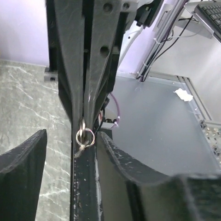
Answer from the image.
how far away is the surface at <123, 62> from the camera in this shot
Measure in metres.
Close to 0.890 m.
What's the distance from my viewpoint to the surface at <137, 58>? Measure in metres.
Close to 0.888 m.
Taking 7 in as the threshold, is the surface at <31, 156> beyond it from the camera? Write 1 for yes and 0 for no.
0
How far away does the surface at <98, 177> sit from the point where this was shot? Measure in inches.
Depth: 21.6 in.
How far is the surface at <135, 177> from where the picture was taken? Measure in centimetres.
That's 7.2 cm.
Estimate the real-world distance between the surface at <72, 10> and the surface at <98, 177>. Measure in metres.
0.476 m
